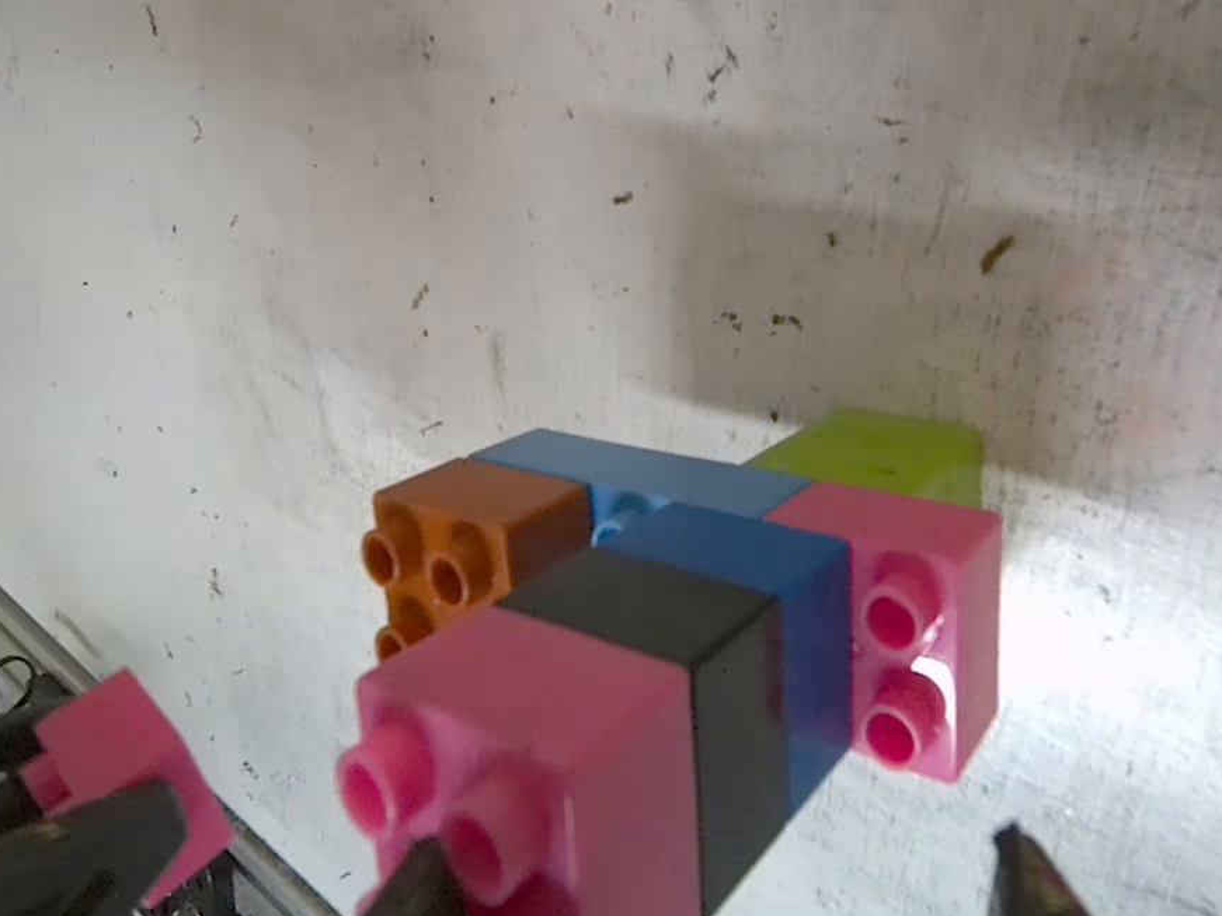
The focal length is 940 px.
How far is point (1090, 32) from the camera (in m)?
0.154
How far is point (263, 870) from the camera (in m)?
0.395
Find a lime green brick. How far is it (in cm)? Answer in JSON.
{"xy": [864, 448], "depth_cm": 17.6}
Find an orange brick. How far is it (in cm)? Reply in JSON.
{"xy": [472, 525], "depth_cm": 15.7}
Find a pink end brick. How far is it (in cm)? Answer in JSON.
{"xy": [921, 547], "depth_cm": 14.0}
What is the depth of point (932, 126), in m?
0.172
